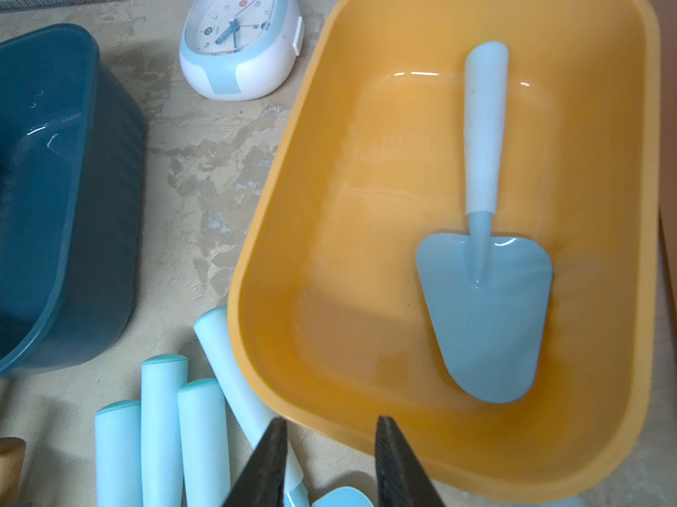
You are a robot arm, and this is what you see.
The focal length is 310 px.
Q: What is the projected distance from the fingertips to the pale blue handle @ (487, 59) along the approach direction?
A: The pale blue handle @ (487, 59): 163 millimeters.
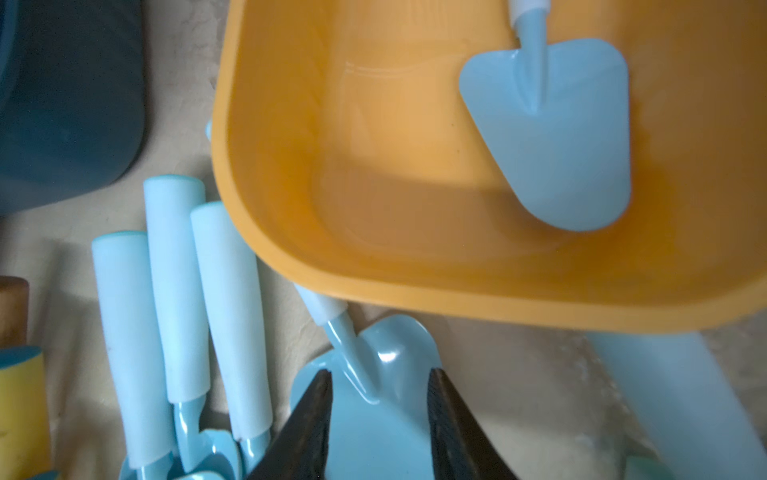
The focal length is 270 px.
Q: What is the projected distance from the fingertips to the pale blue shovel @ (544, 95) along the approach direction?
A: The pale blue shovel @ (544, 95): 75 millimeters.
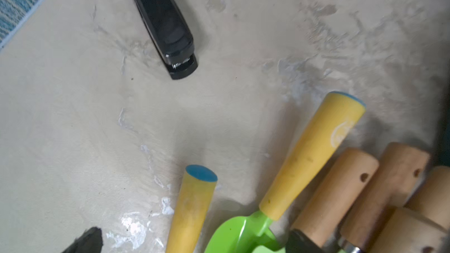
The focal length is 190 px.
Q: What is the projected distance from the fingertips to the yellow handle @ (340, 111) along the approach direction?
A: The yellow handle @ (340, 111): 59 millimeters.
